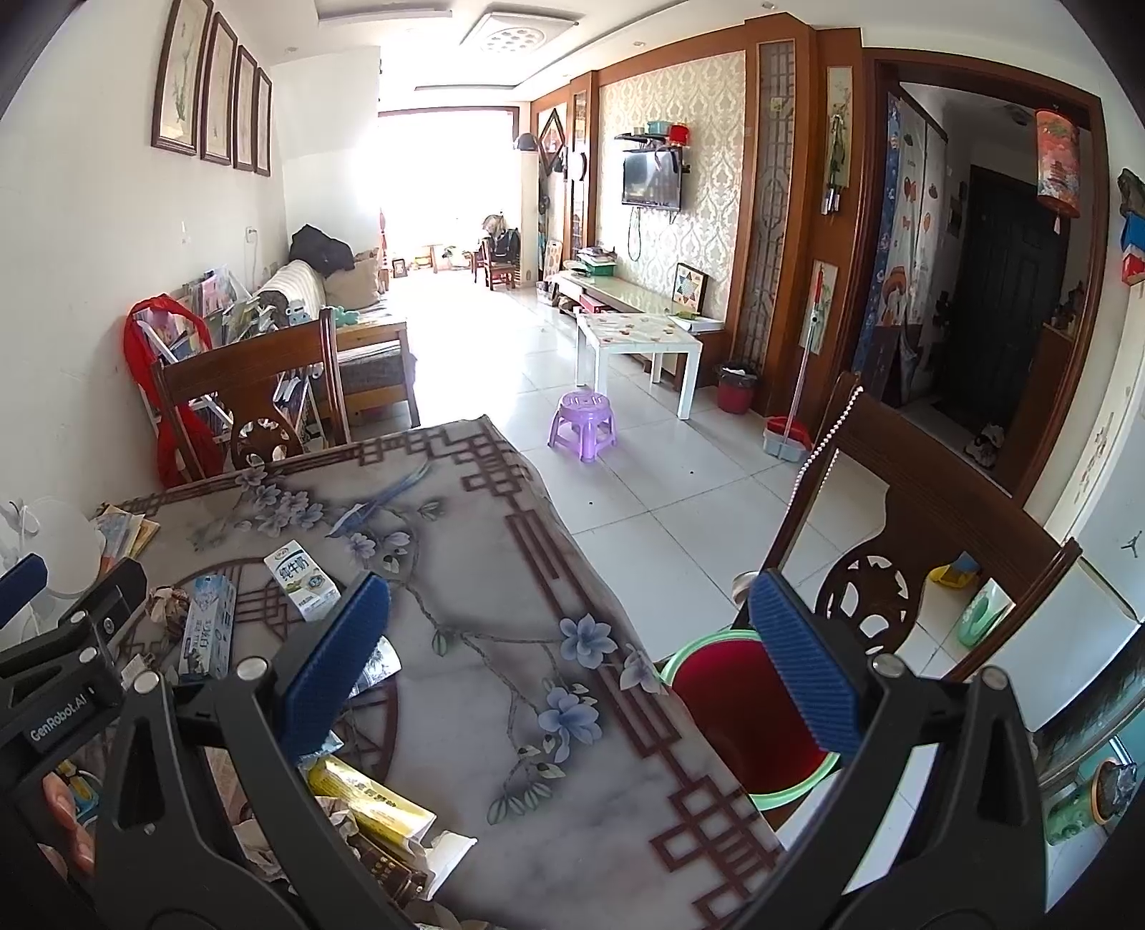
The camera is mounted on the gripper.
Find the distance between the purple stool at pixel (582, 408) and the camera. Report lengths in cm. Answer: approximately 195.6 centimeters
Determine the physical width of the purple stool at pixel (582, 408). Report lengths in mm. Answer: approximately 306 millimeters
